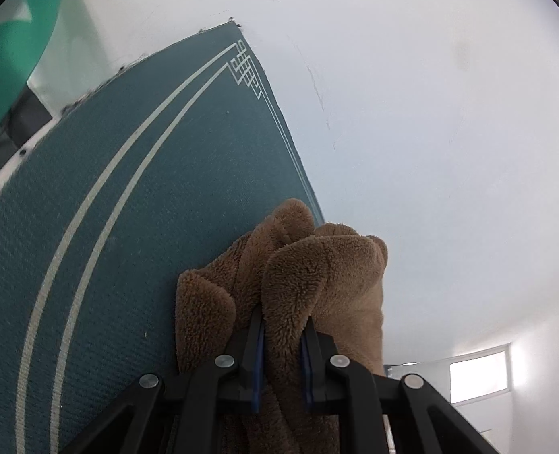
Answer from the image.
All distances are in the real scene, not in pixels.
measured distance the point at <463, 282> to the point at <188, 337>	94.4 cm.
farther item, the point at <463, 282> vs the point at <188, 337>	The point at <463, 282>.
the point at <242, 428> camera depth	8.3 cm.
depth to the point at <230, 447>	7.8 cm.
nearer to lens (the point at <331, 167> / the point at <354, 377>)	The point at <354, 377>.
depth of the point at <485, 186>	40.6 cm.
